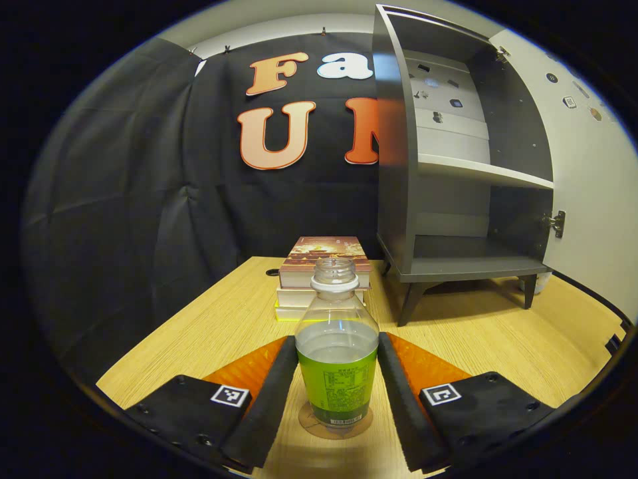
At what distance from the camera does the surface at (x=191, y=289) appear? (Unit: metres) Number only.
0.819
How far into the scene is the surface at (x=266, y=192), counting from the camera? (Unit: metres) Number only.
0.813
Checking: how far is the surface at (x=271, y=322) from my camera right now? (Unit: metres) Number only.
0.416
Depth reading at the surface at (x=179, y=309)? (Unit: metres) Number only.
0.750
